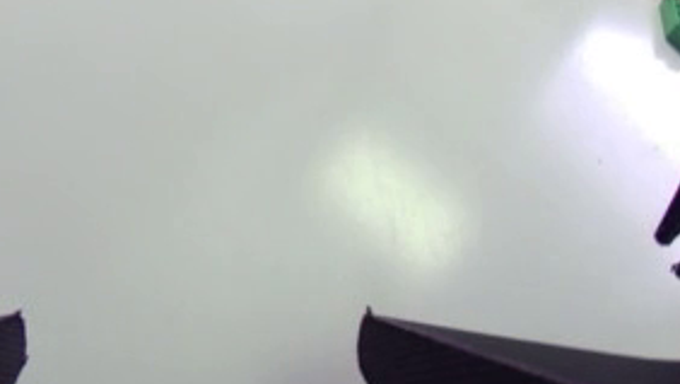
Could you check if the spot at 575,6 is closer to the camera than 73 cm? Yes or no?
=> Yes.
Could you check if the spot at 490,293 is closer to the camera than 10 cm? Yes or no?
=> No.
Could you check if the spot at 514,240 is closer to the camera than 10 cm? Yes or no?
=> No.
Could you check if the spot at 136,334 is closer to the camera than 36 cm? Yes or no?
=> Yes.
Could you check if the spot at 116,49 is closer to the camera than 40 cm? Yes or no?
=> Yes.
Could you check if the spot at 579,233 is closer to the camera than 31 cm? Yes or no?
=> Yes.
